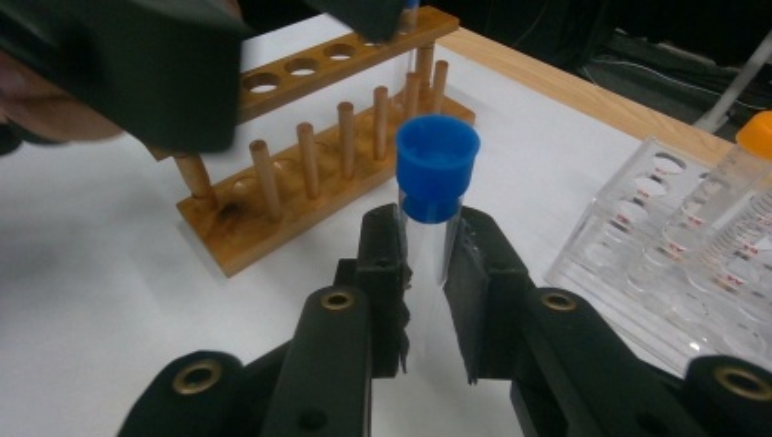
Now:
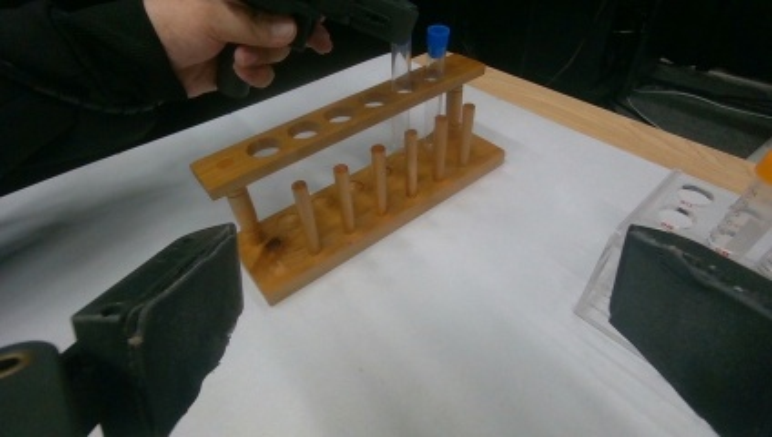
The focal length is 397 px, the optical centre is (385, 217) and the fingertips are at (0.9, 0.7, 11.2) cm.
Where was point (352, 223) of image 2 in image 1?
[316, 187]
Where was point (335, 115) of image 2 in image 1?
[298, 67]
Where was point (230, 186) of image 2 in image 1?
[176, 146]
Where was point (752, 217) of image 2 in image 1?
[722, 186]
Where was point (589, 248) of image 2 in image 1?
[559, 216]
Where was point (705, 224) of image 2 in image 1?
[677, 192]
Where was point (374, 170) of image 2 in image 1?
[340, 130]
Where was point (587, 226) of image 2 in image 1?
[556, 193]
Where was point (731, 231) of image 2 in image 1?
[703, 200]
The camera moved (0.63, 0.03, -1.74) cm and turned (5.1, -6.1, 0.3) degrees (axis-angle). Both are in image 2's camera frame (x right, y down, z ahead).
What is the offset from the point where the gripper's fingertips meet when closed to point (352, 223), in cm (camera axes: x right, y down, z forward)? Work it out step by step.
Same point in image 1: (316, 187)
Lens distortion: small
With the camera's turn undone = (316, 187) rotated by (-5.1, 6.1, -0.3) degrees = (359, 223)
Shift in x = 359 − 352 = 7 px, too small to triangulate
Depth ≈ 28.7 cm
Right of the camera = (x − centre x) × depth ÷ focal length = (352 − 385) × 28.7 ÷ 397 = -2.4 cm
Down from the camera = (y − centre y) × depth ÷ focal length = (223 − 217) × 28.7 ÷ 397 = 0.4 cm
From the fingertips = (right, down, depth) − fingertips = (-2.4, 0.4, 28.7) − (0.9, 0.7, 11.2) = (-3.3, -0.3, 17.5) cm
Between the fingers? no
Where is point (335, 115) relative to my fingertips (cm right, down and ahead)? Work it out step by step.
Same point in image 1: (298, 67)
Lens distortion: small
With the camera's turn undone = (298, 67) rotated by (-5.1, 6.1, -0.3) degrees = (343, 109)
Shift in x = 343 − 335 = 8 px, too small to triangulate
Depth ≈ 28.9 cm
Right of the camera = (x − centre x) × depth ÷ focal length = (335 − 385) × 28.9 ÷ 397 = -3.6 cm
Down from the camera = (y − centre y) × depth ÷ focal length = (115 − 217) × 28.9 ÷ 397 = -7.4 cm
From the fingertips = (right, down, depth) − fingertips = (-3.6, -7.4, 28.9) − (0.9, 0.7, 11.2) = (-4.5, -8.1, 17.7) cm
Between the fingers? no
